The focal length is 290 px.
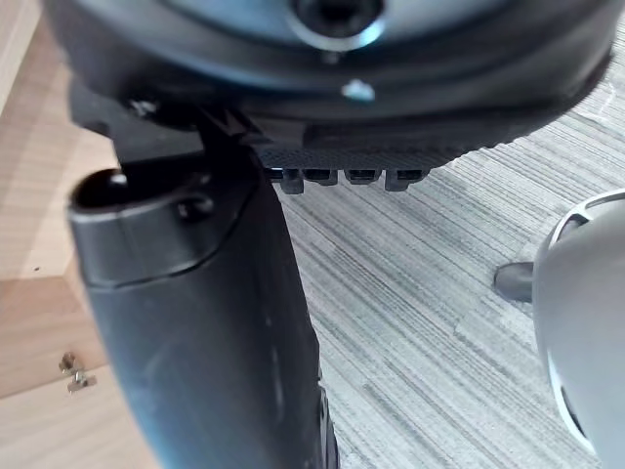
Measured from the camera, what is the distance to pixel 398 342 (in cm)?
58.6

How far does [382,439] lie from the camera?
58.6 centimetres

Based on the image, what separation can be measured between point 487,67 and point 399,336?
0.60 metres

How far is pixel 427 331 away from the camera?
1.860 feet

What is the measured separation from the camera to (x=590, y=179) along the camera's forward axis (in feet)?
1.60

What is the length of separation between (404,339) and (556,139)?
0.45 m

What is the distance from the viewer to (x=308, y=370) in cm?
7.2

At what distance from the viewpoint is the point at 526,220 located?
1.702 feet

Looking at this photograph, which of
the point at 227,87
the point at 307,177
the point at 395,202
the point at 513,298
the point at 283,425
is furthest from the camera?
the point at 395,202

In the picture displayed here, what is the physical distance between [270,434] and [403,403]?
0.61m

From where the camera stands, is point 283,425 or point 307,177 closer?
point 283,425

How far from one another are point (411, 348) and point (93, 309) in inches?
23.82

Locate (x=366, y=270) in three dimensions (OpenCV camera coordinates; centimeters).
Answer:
(10.2, 6.5, 62.4)

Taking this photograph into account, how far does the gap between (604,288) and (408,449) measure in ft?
1.87

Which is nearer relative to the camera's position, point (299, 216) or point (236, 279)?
point (236, 279)

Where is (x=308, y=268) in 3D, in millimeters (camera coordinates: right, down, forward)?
(-25, 66, 681)

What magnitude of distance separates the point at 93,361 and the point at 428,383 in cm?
82.0

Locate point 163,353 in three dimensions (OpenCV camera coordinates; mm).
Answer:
(-26, 19, 49)

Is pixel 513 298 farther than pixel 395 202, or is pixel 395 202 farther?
pixel 395 202

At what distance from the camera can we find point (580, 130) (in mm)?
498

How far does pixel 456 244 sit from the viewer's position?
558 mm

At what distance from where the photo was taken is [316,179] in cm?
10.2

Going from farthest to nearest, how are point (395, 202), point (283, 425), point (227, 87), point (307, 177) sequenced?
1. point (395, 202)
2. point (307, 177)
3. point (283, 425)
4. point (227, 87)
